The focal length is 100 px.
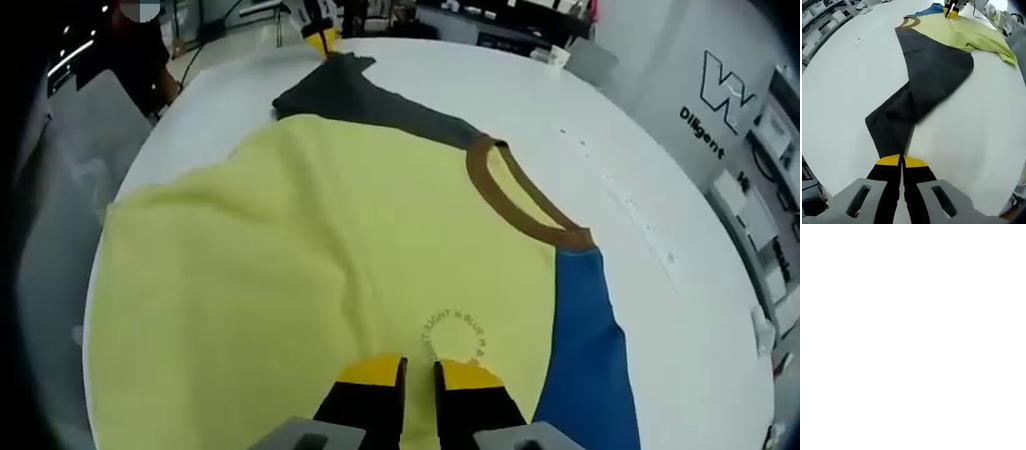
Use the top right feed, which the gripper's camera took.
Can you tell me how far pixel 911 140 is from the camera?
0.467 feet

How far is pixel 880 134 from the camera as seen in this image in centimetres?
13.7

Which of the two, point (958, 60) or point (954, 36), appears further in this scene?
point (954, 36)

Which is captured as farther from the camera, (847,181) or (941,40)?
(941,40)

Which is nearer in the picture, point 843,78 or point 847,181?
point 847,181

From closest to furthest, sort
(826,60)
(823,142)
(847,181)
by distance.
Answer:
(847,181)
(823,142)
(826,60)

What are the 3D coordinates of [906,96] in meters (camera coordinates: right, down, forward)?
(-0.011, -0.024, 0.151)

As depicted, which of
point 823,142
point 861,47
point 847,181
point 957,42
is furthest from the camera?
point 861,47

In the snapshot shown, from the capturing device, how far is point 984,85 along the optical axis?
156mm

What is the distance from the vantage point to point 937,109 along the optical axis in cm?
15.2

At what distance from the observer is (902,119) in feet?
0.467

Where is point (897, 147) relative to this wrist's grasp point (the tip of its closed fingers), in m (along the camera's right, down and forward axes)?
(-0.004, -0.001, 0.005)

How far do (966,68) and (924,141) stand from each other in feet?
0.514

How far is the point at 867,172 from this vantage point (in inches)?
5.23

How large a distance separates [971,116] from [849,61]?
0.332 m

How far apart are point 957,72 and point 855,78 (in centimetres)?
21.8

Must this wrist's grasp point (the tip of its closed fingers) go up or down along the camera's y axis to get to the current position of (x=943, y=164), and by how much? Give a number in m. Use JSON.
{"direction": "down", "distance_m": 0.027}

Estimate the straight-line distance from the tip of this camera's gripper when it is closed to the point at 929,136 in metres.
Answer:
0.048

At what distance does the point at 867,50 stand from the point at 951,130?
0.286m

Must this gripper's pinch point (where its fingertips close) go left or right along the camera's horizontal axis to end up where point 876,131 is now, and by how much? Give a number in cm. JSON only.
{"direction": "left", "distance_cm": 3.7}

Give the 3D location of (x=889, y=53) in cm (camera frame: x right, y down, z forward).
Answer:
(-5.5, -14.2, 20.3)

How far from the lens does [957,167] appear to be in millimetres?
124

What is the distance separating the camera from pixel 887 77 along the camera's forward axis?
18.1 centimetres

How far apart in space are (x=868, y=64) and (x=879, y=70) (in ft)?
0.141

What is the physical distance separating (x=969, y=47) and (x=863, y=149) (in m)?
0.318

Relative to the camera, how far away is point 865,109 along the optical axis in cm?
16.6

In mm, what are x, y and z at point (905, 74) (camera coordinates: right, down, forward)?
(-14, -71, 178)
